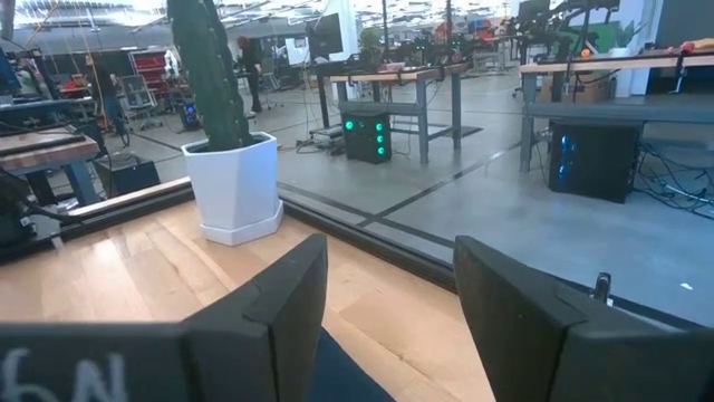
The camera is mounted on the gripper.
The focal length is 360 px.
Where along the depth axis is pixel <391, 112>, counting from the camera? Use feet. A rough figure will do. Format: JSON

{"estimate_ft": 11}

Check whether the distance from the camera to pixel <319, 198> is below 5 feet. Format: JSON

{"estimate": false}

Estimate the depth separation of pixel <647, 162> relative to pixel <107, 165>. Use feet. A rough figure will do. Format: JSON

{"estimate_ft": 2}

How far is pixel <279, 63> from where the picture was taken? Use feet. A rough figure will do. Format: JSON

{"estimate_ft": 13}

